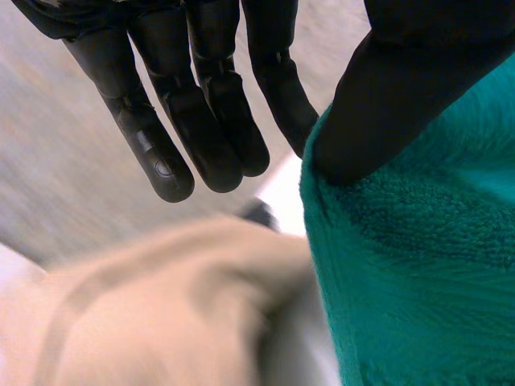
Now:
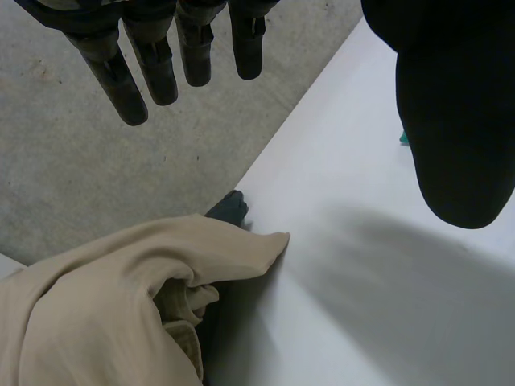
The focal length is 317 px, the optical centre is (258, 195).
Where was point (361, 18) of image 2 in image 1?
hidden
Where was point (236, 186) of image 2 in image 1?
[257, 195]
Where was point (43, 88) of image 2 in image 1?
[68, 81]
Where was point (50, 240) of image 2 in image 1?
[63, 239]
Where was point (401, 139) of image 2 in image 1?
hidden
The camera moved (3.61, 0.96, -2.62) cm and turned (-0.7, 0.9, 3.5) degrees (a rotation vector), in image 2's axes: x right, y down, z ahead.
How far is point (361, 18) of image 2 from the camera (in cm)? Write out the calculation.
Match in image 1: hidden, so can't triangulate
Depth: about 68.2 cm
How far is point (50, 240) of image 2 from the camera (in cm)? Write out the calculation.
Match in image 1: (63, 239)
Lens distortion: small
With the camera's turn undone = (63, 239) rotated by (0.7, -0.9, -3.5) degrees = (59, 248)
Disparity in x = 59 - 50 = 9 px, too small to triangulate
Depth: about 60.5 cm
